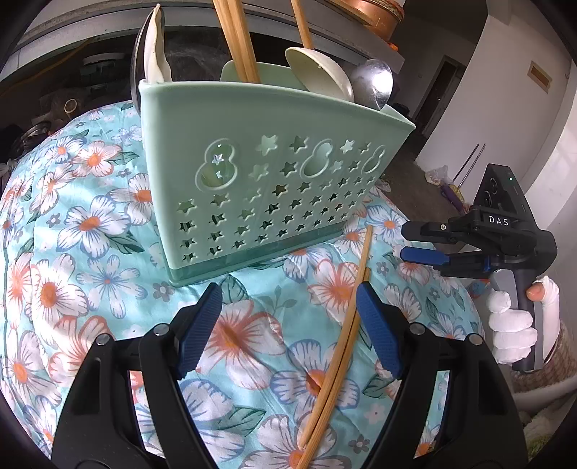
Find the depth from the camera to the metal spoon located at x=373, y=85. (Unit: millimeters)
~112 mm.
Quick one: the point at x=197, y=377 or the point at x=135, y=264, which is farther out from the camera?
The point at x=135, y=264.
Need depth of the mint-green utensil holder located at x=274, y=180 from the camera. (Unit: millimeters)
~120 mm.
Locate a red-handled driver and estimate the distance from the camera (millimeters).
I don't see any red-handled driver in this image.
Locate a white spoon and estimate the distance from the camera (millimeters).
x=317, y=76, 105 mm
